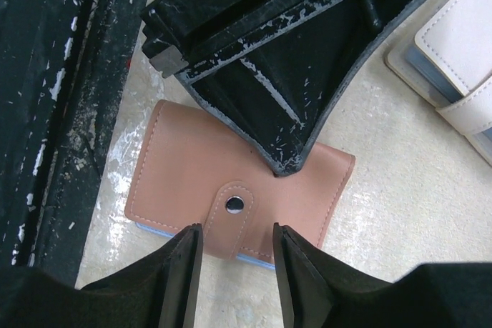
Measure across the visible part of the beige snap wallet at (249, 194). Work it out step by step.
Physical span ≈ 10.3 cm
Opposite edges: (137, 163), (329, 217)
Span in pixels = √((329 − 137)² + (217 − 163)²) = 199 px
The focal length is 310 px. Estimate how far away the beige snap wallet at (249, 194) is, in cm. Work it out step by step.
Depth = focal length × physical span ÷ span in pixels = 310 × 10.3 ÷ 199 = 16.0 cm
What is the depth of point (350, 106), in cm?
18.5
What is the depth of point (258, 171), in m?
0.159
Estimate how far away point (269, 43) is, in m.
0.103
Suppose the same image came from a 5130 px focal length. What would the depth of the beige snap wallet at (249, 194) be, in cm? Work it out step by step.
Depth = focal length × physical span ÷ span in pixels = 5130 × 10.3 ÷ 199 = 265.5 cm
